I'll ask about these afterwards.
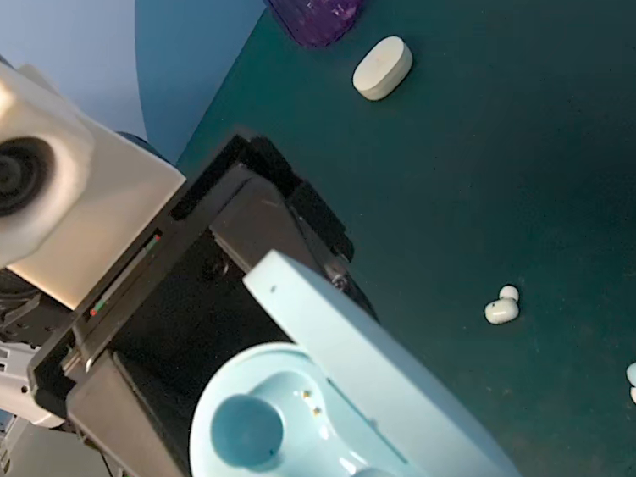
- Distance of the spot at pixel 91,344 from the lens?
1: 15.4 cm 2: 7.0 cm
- 1
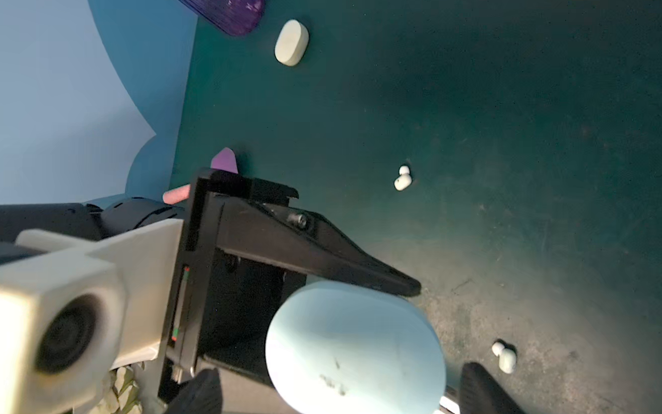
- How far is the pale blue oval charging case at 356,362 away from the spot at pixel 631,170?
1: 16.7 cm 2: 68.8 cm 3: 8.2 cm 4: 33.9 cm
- 4
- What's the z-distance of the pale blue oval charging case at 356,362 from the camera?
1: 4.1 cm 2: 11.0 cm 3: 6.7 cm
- 2
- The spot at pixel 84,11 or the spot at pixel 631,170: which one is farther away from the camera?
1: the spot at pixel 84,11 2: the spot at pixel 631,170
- 1
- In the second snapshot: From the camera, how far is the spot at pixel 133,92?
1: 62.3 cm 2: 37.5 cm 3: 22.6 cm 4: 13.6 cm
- 1
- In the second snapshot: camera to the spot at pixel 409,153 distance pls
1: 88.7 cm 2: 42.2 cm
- 2
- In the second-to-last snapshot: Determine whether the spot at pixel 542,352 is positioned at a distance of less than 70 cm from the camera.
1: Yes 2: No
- 1
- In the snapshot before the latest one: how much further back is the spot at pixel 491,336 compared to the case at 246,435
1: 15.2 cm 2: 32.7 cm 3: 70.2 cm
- 2
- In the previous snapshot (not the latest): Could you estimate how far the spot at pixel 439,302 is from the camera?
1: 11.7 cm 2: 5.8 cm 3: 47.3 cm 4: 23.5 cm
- 3
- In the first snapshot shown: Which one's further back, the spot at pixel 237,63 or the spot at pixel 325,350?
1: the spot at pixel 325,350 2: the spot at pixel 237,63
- 2
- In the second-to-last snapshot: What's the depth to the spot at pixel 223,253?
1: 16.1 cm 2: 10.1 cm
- 1
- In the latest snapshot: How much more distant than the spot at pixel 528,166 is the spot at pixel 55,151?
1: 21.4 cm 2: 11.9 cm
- 1
